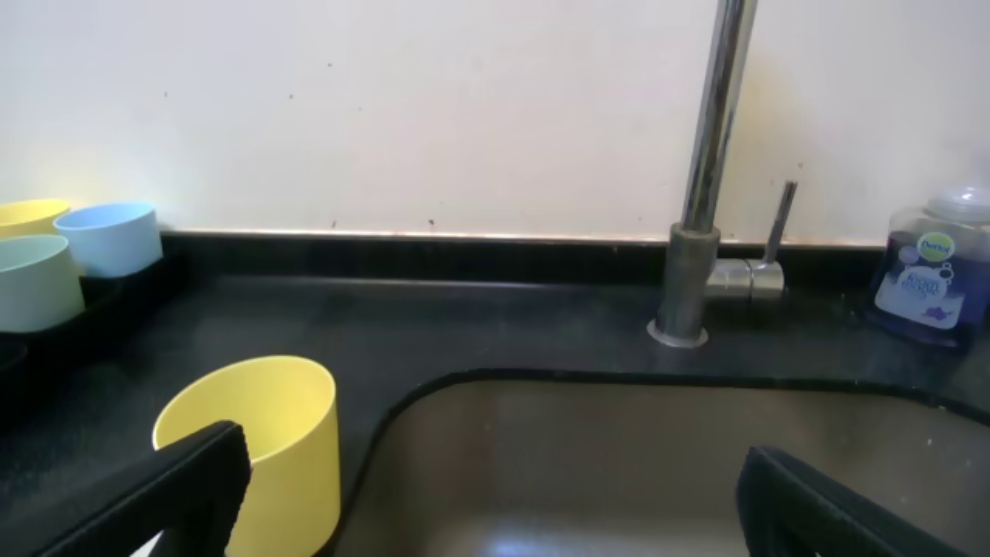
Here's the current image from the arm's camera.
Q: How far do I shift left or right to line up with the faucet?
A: 17.1 cm to the right, approximately.
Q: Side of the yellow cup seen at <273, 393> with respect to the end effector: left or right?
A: From what I can see, left.
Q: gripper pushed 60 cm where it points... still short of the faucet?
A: No.
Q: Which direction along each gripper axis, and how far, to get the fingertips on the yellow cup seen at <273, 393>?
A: It's 12.7 cm to the left, 11.2 cm down and 14.8 cm forward.
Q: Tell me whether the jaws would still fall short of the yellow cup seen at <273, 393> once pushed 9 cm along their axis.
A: Yes.
